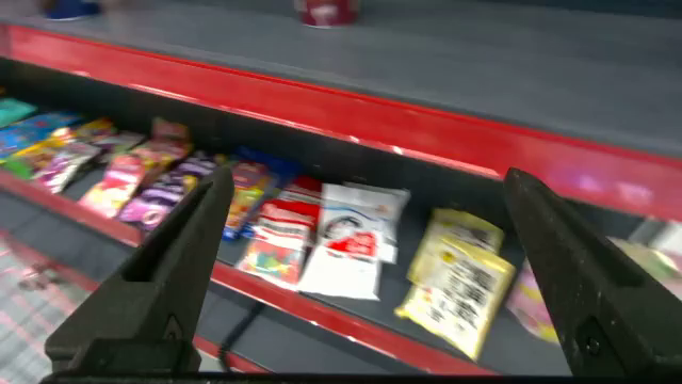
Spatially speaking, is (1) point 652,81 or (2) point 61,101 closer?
(1) point 652,81

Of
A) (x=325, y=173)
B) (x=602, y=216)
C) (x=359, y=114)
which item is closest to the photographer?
(x=359, y=114)

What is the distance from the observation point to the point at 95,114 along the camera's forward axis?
42.58 inches

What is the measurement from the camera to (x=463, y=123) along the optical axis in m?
0.268

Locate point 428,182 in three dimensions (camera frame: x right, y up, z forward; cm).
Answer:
(18.3, 2.9, 73.4)

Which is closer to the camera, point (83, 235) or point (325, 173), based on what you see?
point (325, 173)

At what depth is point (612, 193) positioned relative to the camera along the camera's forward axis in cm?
25.1

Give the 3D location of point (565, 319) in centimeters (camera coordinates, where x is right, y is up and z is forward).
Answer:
(6.0, -3.3, 9.4)

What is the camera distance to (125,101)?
0.976m

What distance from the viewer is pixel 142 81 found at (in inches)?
15.18

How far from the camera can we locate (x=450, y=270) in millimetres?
633

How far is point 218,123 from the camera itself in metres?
0.874

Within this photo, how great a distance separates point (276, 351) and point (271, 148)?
554 mm

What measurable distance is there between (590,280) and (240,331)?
105.2 cm

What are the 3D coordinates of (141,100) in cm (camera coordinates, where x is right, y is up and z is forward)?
(-54.2, 26.2, 94.3)

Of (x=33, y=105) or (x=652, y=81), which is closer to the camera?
(x=652, y=81)

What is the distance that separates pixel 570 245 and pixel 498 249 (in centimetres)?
64.3

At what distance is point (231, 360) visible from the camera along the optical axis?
3.170ft

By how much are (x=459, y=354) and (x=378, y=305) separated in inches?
5.78

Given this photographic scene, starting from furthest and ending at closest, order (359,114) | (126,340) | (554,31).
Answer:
1. (554,31)
2. (359,114)
3. (126,340)

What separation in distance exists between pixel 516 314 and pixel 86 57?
720 millimetres

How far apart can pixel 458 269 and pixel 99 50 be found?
2.030 ft

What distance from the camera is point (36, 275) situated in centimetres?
119.4
